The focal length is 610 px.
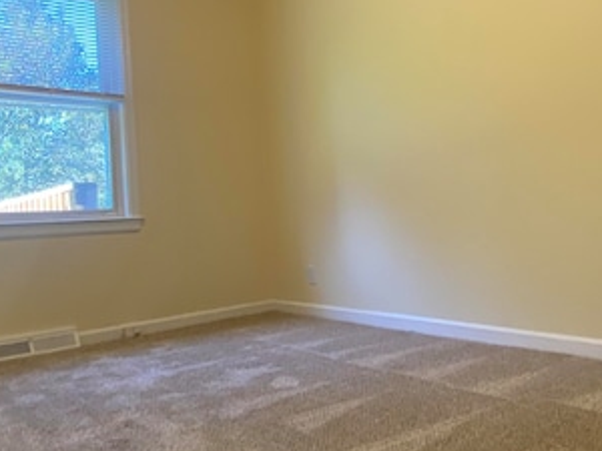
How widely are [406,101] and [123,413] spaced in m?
2.11

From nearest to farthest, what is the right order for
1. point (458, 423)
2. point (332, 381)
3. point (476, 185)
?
1. point (458, 423)
2. point (332, 381)
3. point (476, 185)

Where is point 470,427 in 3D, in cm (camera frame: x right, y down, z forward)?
(51, 60, 186)

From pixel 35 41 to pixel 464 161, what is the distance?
2.52 metres

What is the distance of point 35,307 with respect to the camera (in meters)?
3.49

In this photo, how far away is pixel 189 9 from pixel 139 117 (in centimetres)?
87

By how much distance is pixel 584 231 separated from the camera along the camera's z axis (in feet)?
8.44

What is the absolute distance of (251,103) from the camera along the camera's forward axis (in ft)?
14.4

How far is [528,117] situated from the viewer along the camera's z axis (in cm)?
274

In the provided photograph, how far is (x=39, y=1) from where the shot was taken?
3.54m

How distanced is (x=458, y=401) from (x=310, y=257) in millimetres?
2096

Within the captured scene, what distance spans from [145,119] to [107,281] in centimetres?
104

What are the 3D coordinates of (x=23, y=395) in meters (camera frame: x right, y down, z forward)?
(-1.13, 0.68, 2.59)

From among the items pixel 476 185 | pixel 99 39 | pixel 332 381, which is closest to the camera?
pixel 332 381

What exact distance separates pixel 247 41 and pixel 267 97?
439 mm

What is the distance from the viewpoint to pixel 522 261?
2.81 metres

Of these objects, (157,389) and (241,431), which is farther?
(157,389)

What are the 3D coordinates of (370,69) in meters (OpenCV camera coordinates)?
(0.41, -0.93, 3.54)

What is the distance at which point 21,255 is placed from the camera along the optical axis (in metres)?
3.44

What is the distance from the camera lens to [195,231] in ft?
13.5

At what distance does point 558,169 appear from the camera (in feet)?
8.65

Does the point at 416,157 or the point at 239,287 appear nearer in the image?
the point at 416,157

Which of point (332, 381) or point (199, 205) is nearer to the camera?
point (332, 381)
